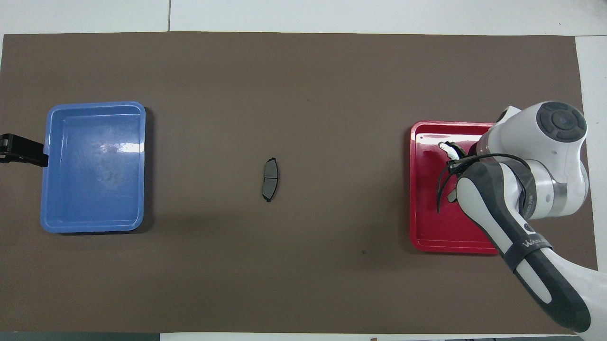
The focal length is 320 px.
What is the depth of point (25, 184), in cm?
85.0
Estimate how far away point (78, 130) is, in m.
0.873
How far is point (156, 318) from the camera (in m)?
0.807
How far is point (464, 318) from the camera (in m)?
0.813
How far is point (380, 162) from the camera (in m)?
0.856
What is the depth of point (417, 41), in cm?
89.2
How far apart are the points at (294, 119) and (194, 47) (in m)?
0.340
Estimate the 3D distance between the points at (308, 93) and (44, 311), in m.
0.871
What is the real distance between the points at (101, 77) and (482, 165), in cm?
94.4
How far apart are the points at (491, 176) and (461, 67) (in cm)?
52.8
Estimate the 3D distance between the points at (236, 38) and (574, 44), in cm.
92.7
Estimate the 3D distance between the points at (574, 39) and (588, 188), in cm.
66.4
